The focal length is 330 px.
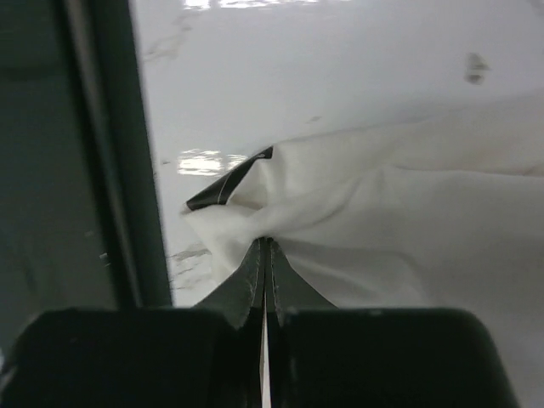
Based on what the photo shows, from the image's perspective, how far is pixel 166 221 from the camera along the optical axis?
17.9 cm

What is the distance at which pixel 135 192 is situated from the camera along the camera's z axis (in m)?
0.180

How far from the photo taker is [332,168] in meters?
0.147

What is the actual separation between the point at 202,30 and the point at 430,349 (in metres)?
0.146

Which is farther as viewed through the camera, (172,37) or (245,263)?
(172,37)

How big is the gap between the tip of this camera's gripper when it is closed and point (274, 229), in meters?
0.013

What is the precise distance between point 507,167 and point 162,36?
155mm

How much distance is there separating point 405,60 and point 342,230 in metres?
0.076

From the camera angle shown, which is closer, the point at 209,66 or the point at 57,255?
the point at 209,66

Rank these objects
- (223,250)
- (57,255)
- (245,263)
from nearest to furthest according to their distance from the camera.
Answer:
(245,263), (223,250), (57,255)

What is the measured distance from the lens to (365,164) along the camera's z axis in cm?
14.5

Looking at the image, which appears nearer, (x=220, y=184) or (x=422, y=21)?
(x=422, y=21)

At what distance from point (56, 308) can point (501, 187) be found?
264 millimetres

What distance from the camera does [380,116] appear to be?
135 millimetres

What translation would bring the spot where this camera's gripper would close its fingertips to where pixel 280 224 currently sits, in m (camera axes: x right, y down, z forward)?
(0.006, -0.011, 0.007)

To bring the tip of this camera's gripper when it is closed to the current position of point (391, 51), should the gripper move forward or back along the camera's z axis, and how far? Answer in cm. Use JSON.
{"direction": "back", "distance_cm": 2.3}

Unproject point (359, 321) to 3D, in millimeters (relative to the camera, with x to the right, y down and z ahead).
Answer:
(9, 12, 33)

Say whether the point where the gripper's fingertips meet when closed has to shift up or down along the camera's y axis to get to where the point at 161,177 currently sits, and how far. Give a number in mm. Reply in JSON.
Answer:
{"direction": "up", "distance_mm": 35}

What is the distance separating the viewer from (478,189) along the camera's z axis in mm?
137

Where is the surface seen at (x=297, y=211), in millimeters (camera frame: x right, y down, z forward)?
(13, 3, 154)

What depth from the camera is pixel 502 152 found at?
13.1cm

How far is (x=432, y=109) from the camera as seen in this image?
5.12 inches

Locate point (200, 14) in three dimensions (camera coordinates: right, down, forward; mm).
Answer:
(-29, -79, 138)

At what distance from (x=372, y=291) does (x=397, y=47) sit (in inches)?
4.37

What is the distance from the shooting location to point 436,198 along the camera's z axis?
142 mm

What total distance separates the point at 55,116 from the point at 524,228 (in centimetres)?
22.7

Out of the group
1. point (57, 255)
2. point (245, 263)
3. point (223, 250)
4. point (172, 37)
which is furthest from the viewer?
point (57, 255)
